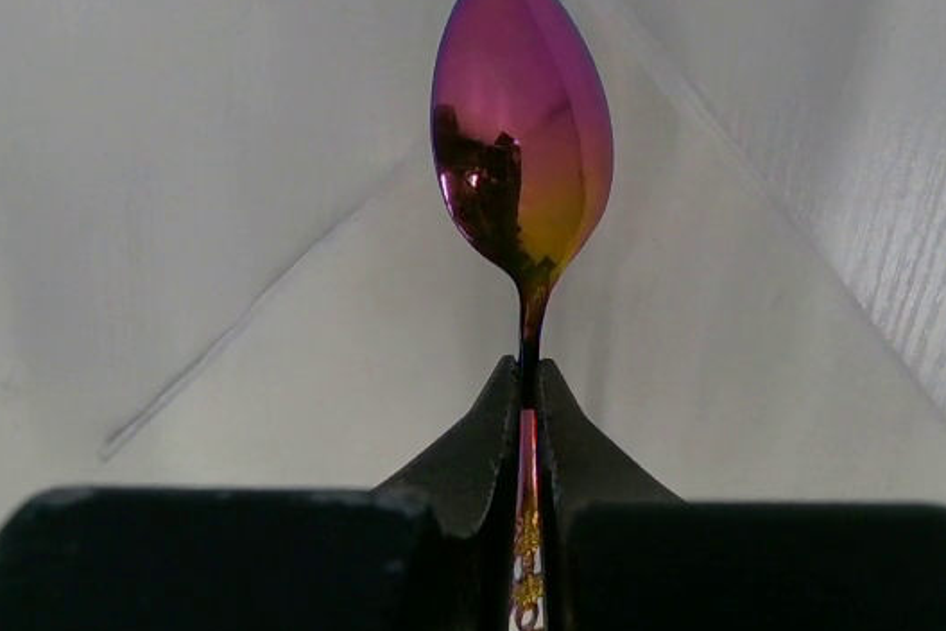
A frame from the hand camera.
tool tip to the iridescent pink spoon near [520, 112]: 6 cm.
